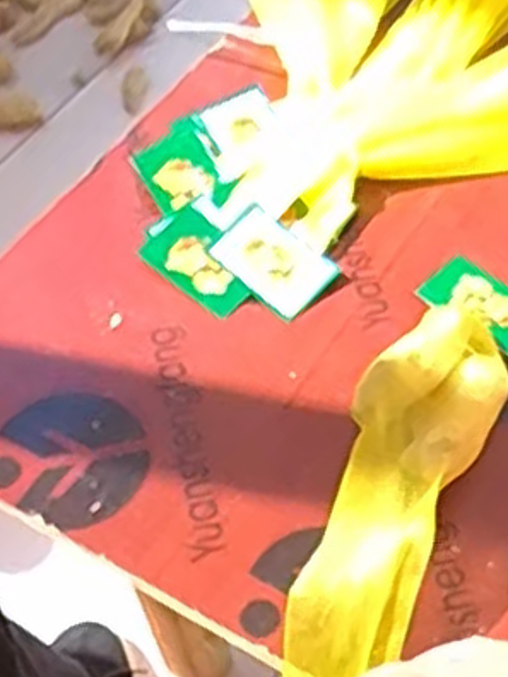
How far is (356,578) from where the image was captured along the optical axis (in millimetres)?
410

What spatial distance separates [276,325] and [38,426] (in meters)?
0.12

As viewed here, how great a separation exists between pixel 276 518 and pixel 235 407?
2.48 inches

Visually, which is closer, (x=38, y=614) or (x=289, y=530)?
(x=289, y=530)

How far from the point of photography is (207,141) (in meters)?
0.60

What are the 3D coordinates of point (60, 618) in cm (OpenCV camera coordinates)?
(-18.1, 26.2, 99.2)

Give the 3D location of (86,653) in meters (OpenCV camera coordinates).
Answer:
(-0.141, 0.264, 0.884)

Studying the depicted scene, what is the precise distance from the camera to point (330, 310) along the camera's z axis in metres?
0.54

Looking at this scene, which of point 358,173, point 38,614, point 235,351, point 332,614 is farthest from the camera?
point 38,614

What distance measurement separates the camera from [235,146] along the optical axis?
595mm

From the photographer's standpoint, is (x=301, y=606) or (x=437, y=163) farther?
(x=437, y=163)

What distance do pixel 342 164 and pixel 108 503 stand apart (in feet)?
0.73

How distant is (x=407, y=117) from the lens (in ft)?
1.94

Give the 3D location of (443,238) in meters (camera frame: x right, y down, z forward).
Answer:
(0.101, -0.053, 0.568)

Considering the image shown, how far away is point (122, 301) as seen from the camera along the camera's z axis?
1.788 ft

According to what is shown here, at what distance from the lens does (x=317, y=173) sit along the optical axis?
0.57 meters

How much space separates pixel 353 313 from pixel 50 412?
0.15 m

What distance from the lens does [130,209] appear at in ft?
1.90

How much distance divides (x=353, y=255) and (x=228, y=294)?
6.9cm

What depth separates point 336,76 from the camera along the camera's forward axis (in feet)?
1.96

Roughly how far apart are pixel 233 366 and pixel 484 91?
0.23m

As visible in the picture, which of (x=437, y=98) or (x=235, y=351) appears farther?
(x=437, y=98)

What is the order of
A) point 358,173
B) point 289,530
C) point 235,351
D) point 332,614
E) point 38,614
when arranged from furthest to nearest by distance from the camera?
1. point 38,614
2. point 358,173
3. point 235,351
4. point 289,530
5. point 332,614
